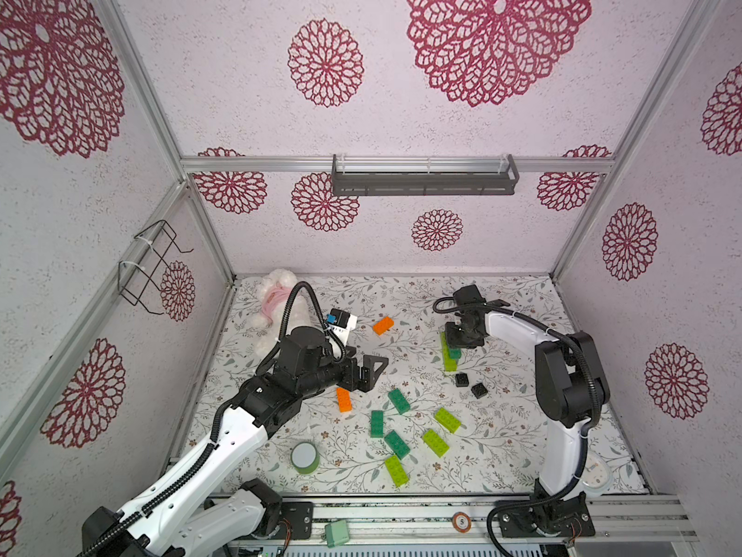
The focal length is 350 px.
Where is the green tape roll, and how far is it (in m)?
(304, 456), 0.789 m
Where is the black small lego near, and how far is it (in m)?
(479, 391), 0.935 m
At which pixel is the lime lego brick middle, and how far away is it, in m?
(444, 418), 0.890 m
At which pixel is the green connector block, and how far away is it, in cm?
(338, 528), 73.2 cm
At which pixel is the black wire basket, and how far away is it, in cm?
(131, 280), 73.7 cm
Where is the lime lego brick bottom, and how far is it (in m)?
(396, 471), 0.808 m
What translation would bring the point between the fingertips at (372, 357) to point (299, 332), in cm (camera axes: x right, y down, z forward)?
-11.7, -6.4, -16.4
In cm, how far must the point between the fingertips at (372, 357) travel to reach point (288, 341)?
23.7
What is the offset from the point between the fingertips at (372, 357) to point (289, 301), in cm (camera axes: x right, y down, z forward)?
-12.7, -11.5, -18.8
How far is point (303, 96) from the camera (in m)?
0.83
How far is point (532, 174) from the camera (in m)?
0.99
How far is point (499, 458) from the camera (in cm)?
84.4
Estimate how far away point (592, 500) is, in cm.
78.7
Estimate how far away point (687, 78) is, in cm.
76.2
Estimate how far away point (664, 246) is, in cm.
82.3
